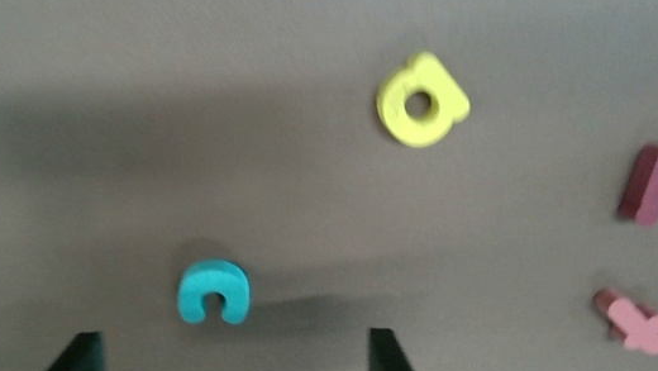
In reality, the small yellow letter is 2.5 cm wide.
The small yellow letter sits 15.1 cm from the camera.
